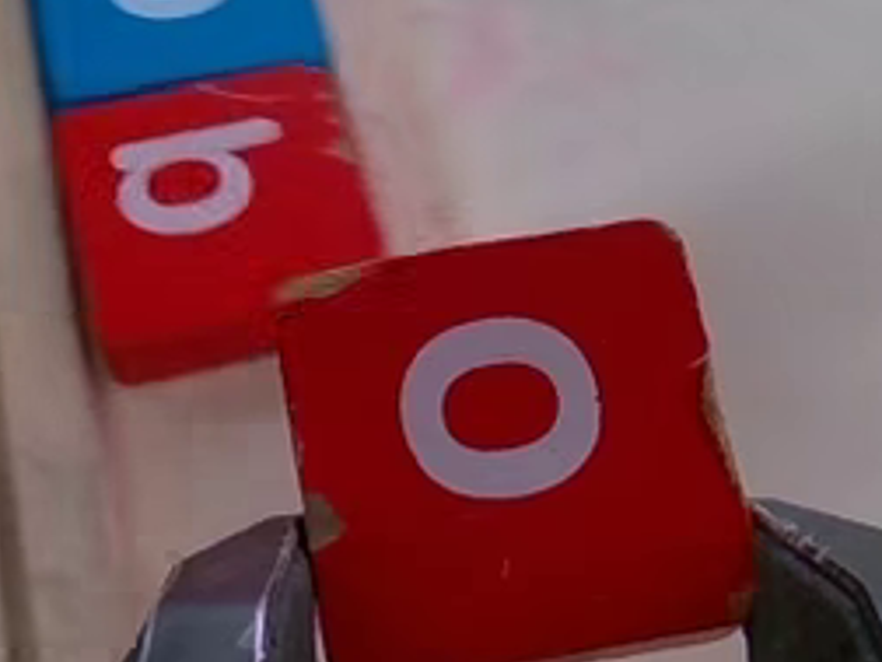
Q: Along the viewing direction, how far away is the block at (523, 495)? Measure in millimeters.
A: I'd estimate 98 millimeters.
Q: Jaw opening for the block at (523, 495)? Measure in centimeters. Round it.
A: Approximately 3 centimeters.
